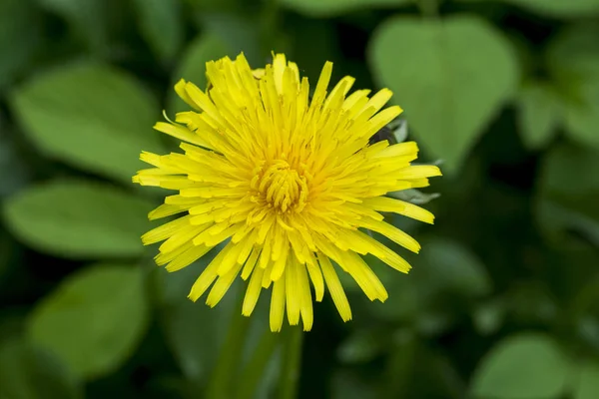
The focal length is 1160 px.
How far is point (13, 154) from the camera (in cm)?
21.6
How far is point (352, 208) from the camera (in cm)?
13.6
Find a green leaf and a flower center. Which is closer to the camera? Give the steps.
Green leaf: pixel (444, 79), depth ≈ 18.9 cm
Flower center: pixel (281, 187), depth ≈ 13.8 cm
Comparison: 13.8 < 18.9
Answer: flower center
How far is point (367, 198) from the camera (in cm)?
13.7
